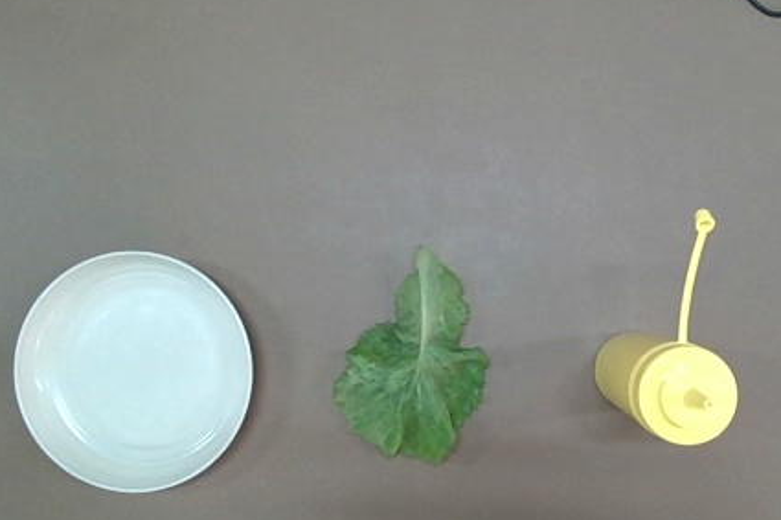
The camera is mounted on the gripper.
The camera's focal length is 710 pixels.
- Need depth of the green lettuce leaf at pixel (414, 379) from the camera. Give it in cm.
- The green lettuce leaf at pixel (414, 379) sits about 58 centimetres away.
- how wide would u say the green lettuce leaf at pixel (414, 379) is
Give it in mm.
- Something like 111 millimetres.
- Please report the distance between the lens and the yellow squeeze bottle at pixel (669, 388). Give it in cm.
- It's about 43 centimetres away.
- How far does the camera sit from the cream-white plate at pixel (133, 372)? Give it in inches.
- Its depth is about 23 inches.
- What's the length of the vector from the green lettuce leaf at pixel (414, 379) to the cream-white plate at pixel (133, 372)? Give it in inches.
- approx 9 inches
